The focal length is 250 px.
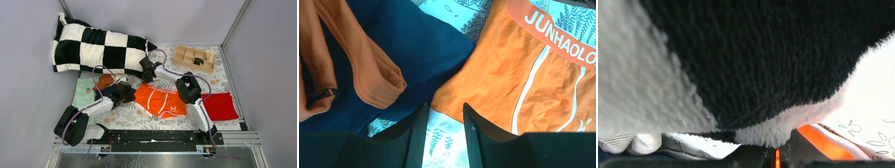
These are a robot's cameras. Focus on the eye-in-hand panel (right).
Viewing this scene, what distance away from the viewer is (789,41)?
0.057 meters

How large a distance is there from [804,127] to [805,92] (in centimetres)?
8.5

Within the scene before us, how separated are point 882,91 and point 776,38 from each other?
3.41 inches

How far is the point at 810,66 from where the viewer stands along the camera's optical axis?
63mm

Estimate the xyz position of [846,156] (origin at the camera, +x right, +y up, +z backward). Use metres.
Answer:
(0.060, -0.044, -0.143)

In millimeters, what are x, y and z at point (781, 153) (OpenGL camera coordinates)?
(12, -24, -85)

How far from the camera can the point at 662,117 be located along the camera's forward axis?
54mm

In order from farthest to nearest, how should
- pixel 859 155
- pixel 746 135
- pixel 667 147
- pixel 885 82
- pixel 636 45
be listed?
pixel 667 147 > pixel 859 155 > pixel 885 82 > pixel 746 135 > pixel 636 45

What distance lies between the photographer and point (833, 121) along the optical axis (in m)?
0.138

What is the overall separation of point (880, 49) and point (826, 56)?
1.80 inches

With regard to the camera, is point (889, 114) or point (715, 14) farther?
point (889, 114)

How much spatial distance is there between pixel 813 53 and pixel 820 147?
0.102 m

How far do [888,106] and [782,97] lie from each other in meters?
0.085

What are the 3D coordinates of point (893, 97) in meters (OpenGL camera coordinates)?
(0.073, -0.007, -0.115)

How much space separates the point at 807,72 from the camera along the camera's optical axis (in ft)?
0.207

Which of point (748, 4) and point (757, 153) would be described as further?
point (757, 153)

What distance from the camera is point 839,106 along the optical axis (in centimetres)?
12.8

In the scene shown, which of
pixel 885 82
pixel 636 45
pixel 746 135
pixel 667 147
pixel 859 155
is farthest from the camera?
pixel 667 147

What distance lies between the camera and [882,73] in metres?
0.107

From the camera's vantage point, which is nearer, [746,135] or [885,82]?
[746,135]

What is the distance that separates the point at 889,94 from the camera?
4.52 inches

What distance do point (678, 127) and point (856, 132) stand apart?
11.2 centimetres

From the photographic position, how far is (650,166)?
0.119ft
